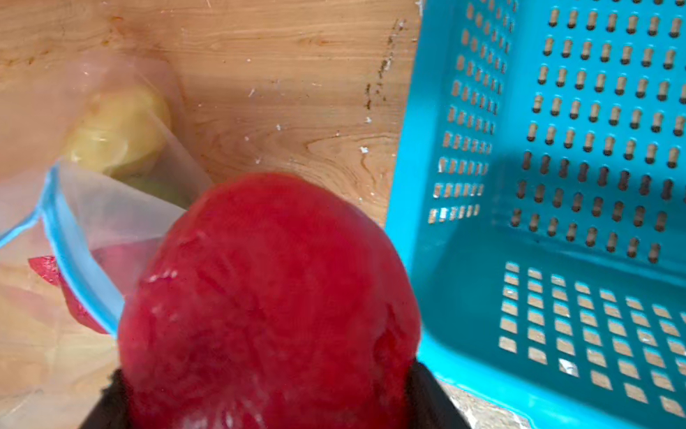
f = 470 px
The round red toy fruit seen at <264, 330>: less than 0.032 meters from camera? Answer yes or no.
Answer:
no
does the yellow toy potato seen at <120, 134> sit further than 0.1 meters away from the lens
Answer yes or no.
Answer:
yes
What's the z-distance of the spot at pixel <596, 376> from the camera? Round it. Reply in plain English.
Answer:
0.21 meters.
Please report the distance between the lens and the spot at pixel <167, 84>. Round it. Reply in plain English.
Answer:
0.36 meters or so.
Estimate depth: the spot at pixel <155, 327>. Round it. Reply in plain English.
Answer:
Roughly 0.08 meters.
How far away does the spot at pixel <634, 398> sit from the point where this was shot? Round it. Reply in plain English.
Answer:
It's about 0.20 meters away.
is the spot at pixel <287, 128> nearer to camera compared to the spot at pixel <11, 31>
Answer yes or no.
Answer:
yes
